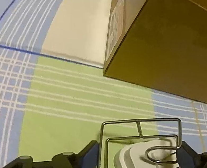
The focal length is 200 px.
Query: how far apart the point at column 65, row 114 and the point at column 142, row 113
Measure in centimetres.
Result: 8.9
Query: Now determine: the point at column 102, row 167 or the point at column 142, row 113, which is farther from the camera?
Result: point at column 142, row 113
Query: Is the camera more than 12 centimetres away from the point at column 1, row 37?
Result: yep
